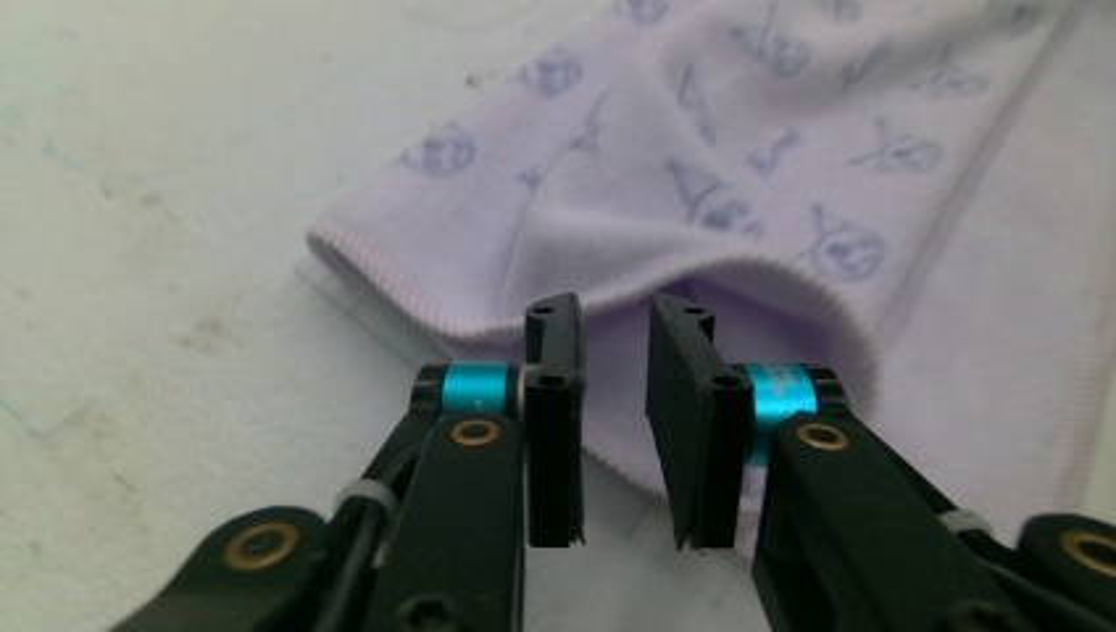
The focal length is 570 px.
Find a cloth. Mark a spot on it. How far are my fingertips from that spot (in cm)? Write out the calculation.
Where the fingertips would meet: at (607, 354), depth ~ 11.4 cm
Cloth: at (722, 156), depth ~ 18.7 cm
Forward = object depth - fingertip depth = 18.7 - 11.4 = 7.3 cm
Right of the fingertips ~ 4.4 cm
Down from the fingertips ~ -6.0 cm
Straight-line distance = sqrt(forward**2 + right**2 + down**2) = sqrt(7.3**2 + 4.4**2 + (-6.0)**2) = 10.4 cm
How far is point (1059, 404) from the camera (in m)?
0.160
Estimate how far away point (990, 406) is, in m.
0.158
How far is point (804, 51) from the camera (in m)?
0.208
